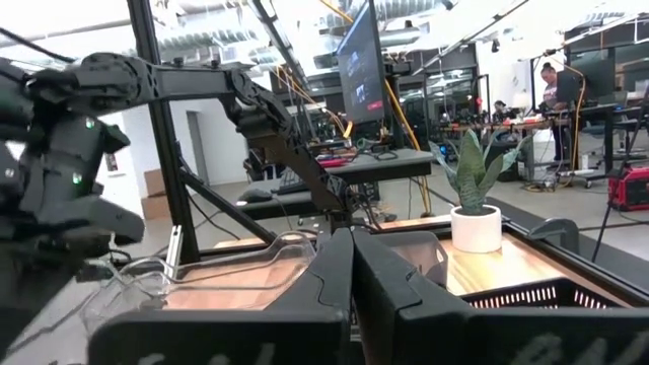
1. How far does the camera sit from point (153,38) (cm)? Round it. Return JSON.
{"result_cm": 68}
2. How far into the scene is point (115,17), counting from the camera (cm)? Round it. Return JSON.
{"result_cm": 349}
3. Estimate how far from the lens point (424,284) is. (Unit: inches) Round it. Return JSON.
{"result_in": 3}
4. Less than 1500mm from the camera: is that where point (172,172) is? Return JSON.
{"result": true}
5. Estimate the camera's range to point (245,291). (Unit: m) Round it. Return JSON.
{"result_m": 0.59}
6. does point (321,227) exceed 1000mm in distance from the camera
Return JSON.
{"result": false}
